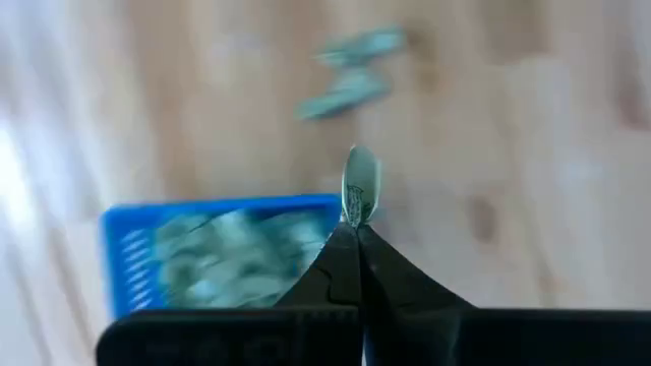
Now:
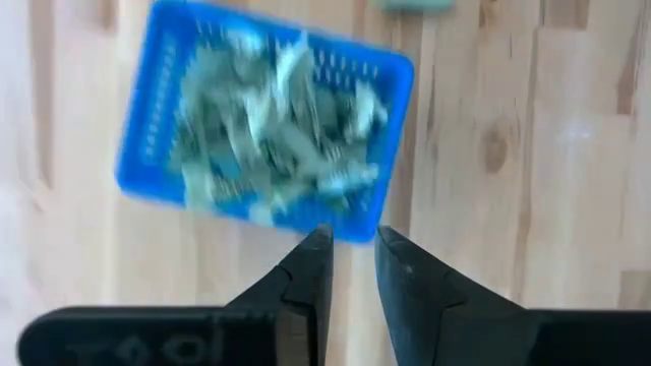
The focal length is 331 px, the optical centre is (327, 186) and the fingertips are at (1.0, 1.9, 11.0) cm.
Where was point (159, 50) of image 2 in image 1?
[121, 239]
